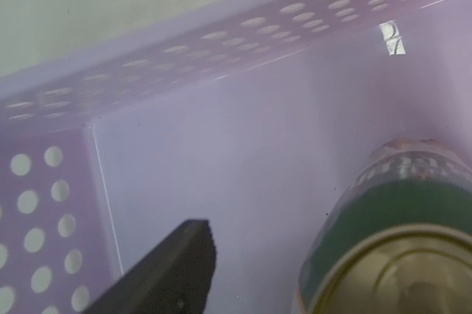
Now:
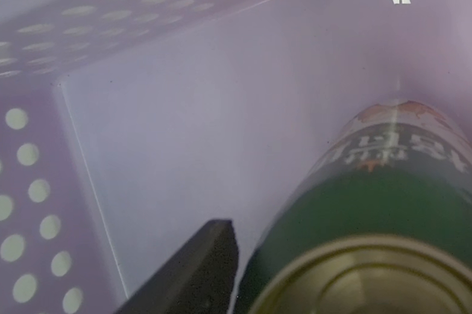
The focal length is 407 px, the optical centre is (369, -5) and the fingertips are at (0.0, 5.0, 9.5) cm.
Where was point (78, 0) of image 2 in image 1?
[140, 55]
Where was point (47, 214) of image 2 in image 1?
[71, 249]
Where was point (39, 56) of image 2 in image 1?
[88, 99]
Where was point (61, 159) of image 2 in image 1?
[87, 195]
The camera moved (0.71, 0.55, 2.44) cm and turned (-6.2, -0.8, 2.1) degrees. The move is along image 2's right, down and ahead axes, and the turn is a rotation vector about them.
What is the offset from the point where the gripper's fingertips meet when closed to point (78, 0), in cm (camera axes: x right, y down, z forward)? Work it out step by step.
Match in image 1: (140, 55)
Lens distortion: small
With the camera's turn undone = (140, 55) rotated by (6.2, 0.8, -2.1) degrees = (151, 18)
Parallax in x = 151 - 78 = 73 px
Pixels from centre = 151 - 369 = -218 px
Depth = (focal length × move right - pixels from centre × move ahead) / parallax = (407 × 0.71 - (-218) × 2.44) / 73 = (288.97 - (-531.92)) / 73 = 820.89 / 73 = 11.2 cm
Right of the camera = (x - centre x) × depth / focal length = (78 - 369) × 11.2 / 407 = -8.0 cm
Down from the camera = (y - centre y) × depth / focal length = (0 - (-5)) × 11.2 / 407 = 0.1 cm
Offset = (right, down, depth) - fingertips = (-8.0, 0.1, 11.2) - (0.0, 5.0, 9.5) = (-8.0, -4.9, 1.7) cm
Between the fingers? no
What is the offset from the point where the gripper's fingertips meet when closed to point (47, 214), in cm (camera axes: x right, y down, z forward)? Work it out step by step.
Match in image 1: (71, 249)
Lens distortion: small
With the camera's turn undone = (71, 249) rotated by (6.2, 0.8, -2.1) degrees = (105, 199)
Parallax in x = 105 - 47 = 58 px
Pixels from centre = 105 - 369 = -264 px
Depth = (focal length × move right - pixels from centre × move ahead) / parallax = (407 × 0.71 - (-264) × 2.44) / 58 = (288.97 - (-644.16)) / 58 = 933.13 / 58 = 16.1 cm
Right of the camera ≈ -12.9 cm
Down from the camera ≈ 8.1 cm
Offset = (right, down, depth) - fingertips = (-12.9, 8.1, 16.1) - (0.0, 5.0, 9.5) = (-12.9, 3.1, 6.6) cm
Between the fingers? no
